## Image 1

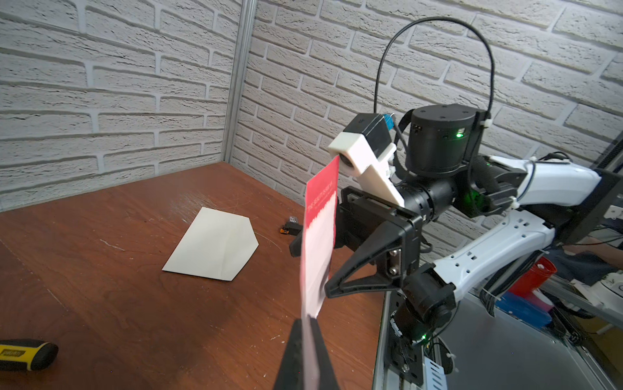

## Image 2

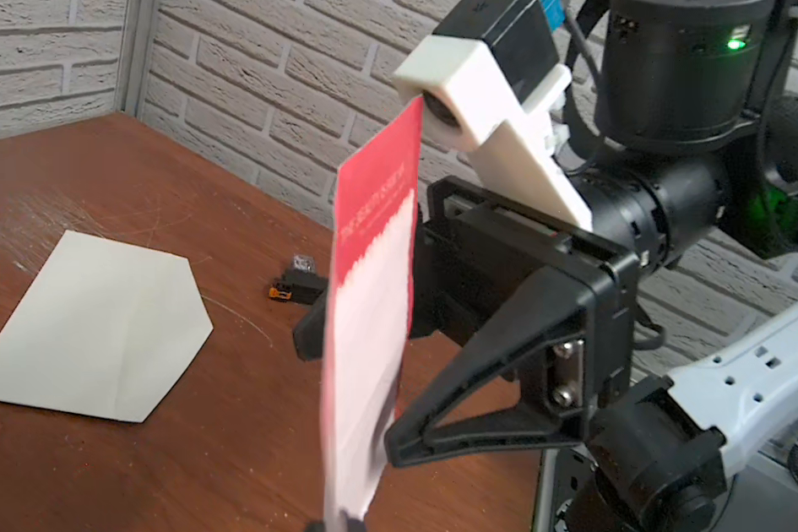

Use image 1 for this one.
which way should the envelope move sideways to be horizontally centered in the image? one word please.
Right.
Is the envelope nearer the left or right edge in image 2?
Left.
